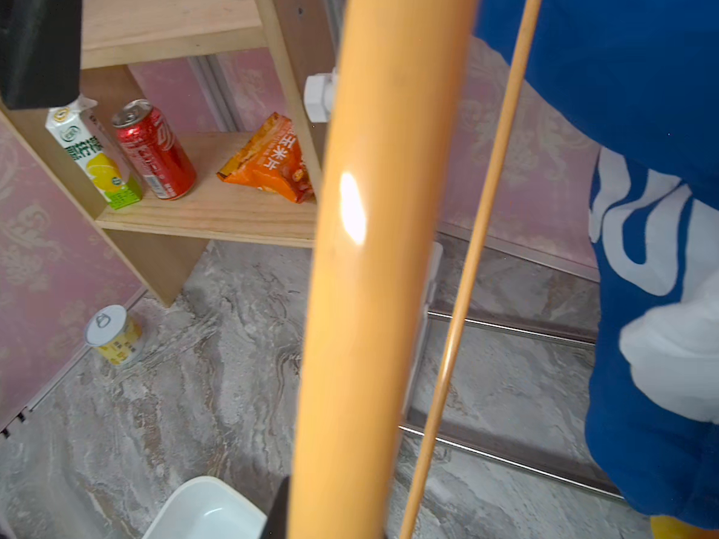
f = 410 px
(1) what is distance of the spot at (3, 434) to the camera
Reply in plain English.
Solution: The spot at (3, 434) sits about 61.7 cm away.
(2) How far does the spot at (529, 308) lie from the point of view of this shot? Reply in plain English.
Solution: 60.8 cm from the camera.
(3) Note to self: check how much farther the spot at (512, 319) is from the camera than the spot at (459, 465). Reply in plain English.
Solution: Something like 10.5 cm.
